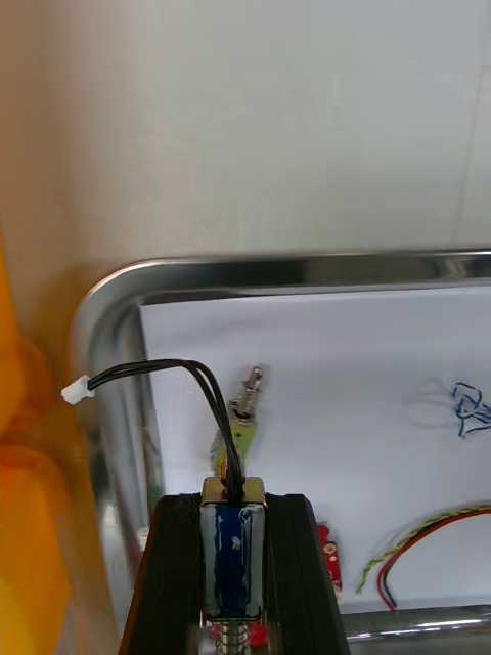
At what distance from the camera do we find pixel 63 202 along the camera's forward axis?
161 millimetres

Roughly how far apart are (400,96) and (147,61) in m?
0.098

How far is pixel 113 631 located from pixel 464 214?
0.302 m

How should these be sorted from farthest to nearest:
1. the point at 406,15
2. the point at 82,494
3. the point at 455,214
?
the point at 82,494 → the point at 455,214 → the point at 406,15

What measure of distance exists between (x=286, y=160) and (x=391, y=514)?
0.196 m

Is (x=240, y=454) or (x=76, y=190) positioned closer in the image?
(x=76, y=190)

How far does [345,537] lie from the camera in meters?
0.227

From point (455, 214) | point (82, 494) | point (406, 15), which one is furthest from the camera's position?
point (82, 494)

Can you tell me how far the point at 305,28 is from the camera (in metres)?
0.147

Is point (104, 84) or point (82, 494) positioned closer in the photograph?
point (104, 84)

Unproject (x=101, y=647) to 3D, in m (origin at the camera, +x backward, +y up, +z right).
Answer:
(-0.246, -0.204, -0.083)

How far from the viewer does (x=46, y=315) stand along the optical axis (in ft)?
0.577

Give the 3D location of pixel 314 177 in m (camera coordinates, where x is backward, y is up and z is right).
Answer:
(-0.164, 0.057, 0.032)

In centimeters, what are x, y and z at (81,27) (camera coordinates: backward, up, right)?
(-14.3, 10.4, -5.6)

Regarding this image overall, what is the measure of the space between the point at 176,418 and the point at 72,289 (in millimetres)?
77

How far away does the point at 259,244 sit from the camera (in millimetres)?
171

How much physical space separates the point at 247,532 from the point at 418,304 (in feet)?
0.445

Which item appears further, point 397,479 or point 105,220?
point 397,479

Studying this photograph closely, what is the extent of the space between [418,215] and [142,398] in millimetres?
147

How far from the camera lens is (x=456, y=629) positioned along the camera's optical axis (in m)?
0.248

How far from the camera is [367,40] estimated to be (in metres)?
0.149

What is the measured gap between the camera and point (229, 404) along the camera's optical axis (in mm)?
193

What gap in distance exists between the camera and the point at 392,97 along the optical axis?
15.6 centimetres
